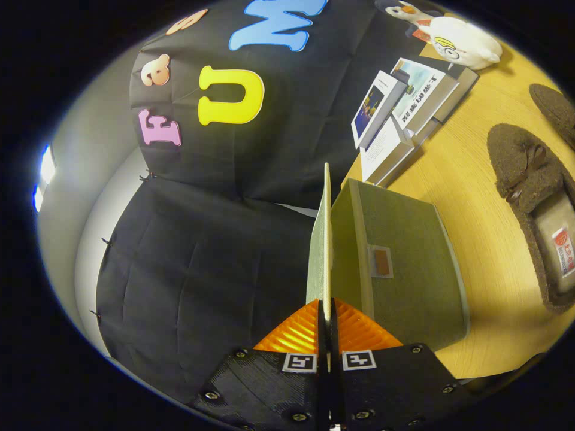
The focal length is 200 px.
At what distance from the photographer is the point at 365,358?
5.5 cm

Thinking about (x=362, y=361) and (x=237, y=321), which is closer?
(x=362, y=361)

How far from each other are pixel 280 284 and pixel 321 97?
3.016 ft

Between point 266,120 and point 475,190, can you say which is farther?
point 266,120

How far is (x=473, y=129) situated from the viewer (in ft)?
0.554

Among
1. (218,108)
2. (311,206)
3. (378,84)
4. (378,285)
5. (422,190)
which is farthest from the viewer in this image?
(311,206)

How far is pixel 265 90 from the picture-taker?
1.962 feet

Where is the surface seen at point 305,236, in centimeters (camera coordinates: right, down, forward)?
(9.6, 12.7, 104.6)

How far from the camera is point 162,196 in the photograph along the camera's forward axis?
1.050m

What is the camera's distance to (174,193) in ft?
3.512

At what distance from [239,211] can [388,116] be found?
2.960ft

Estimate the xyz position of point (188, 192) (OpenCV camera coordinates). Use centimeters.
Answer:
(-61.2, -16.3, 109.0)

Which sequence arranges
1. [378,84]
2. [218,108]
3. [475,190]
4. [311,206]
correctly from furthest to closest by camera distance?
[311,206] → [218,108] → [378,84] → [475,190]

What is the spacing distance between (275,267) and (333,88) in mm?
911

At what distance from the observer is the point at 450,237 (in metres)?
0.217

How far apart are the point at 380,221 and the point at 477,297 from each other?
18.0cm

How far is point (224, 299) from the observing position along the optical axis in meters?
0.777

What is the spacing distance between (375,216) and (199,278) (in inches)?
33.97

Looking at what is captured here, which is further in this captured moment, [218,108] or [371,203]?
[218,108]

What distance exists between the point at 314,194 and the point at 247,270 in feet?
1.855

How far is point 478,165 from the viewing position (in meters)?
0.169

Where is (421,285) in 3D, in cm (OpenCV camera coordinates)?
(13.9, 8.6, 16.1)

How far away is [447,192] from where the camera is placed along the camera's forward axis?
0.237m
